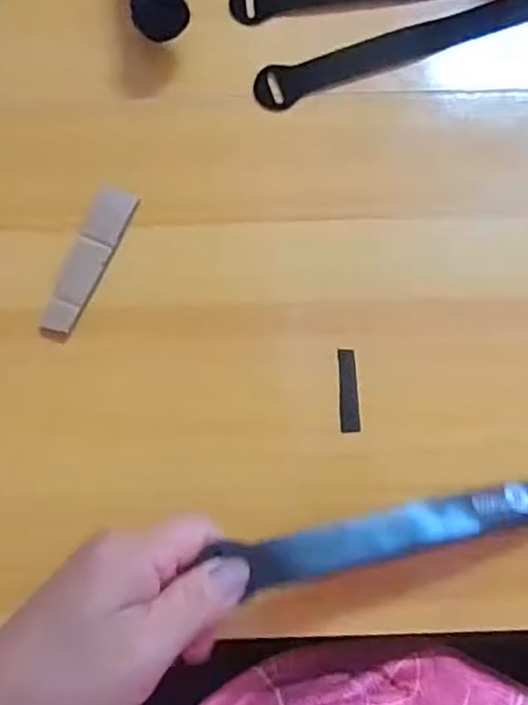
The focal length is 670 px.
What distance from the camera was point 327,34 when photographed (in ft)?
1.307

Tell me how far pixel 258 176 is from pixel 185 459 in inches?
7.13

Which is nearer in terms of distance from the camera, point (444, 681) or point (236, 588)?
point (236, 588)

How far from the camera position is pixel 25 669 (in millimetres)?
255

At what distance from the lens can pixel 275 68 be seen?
1.284 ft

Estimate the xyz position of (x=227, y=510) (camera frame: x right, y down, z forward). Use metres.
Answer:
(-0.023, 0.100, 0.433)

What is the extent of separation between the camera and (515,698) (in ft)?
1.088

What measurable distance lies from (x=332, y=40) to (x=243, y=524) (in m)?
0.306

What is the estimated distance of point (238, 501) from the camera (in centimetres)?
43.4

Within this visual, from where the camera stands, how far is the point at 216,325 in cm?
42.5

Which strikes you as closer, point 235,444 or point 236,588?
point 236,588

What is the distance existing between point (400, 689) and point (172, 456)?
7.29 inches

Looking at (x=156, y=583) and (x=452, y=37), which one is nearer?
(x=156, y=583)

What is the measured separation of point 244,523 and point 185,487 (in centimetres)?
4.5

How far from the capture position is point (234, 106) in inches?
15.75

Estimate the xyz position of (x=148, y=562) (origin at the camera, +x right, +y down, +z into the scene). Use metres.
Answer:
(-0.046, 0.084, 0.276)

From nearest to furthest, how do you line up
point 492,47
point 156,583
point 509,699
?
point 156,583
point 509,699
point 492,47

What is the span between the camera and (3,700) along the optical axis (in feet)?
0.823

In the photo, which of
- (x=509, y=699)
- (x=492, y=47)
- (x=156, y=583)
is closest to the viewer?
(x=156, y=583)

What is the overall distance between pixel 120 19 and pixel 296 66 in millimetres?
109

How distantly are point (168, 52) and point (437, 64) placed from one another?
16.2 centimetres

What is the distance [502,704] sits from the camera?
0.330m

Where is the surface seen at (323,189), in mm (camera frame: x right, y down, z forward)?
(38, -101, 412)
